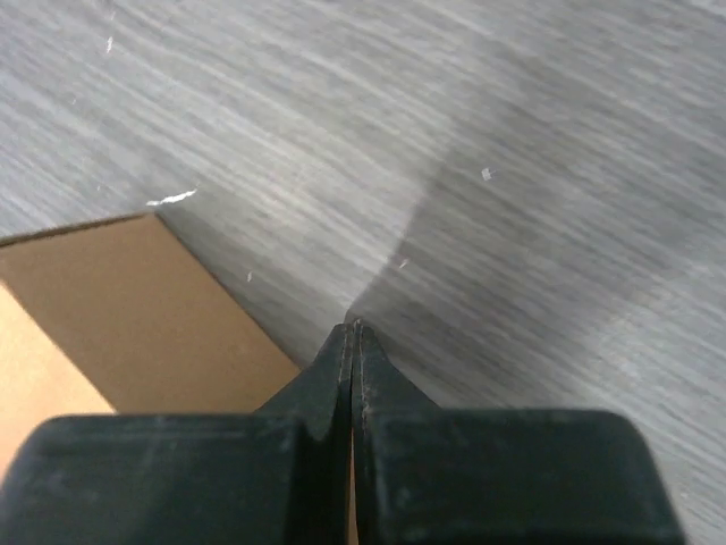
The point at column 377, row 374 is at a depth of 9.8 centimeters.
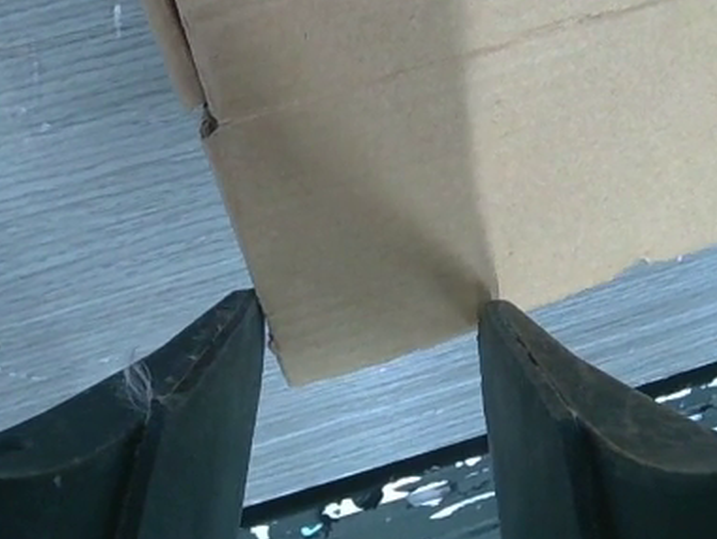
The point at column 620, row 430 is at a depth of 8.0 centimeters.
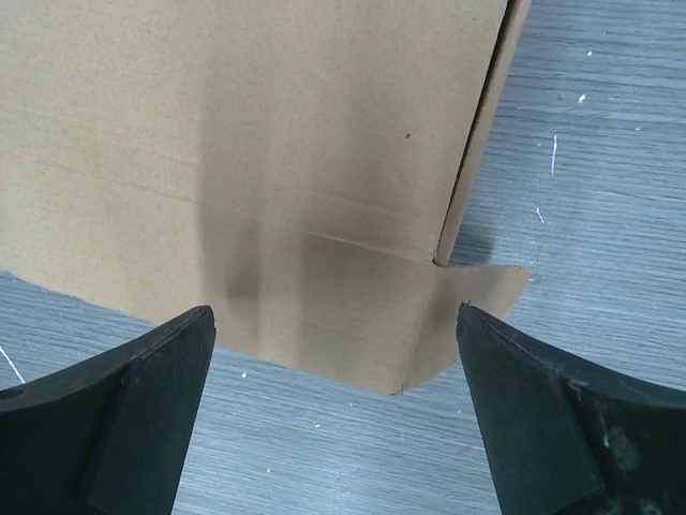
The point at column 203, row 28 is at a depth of 13.5 centimeters.
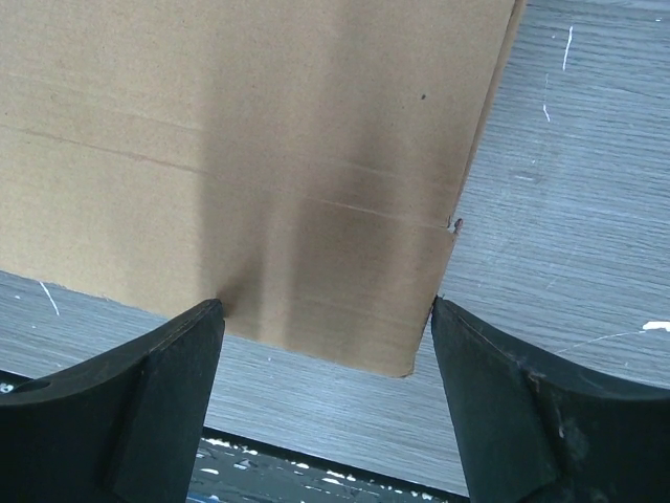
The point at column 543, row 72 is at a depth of 18.0 centimeters.
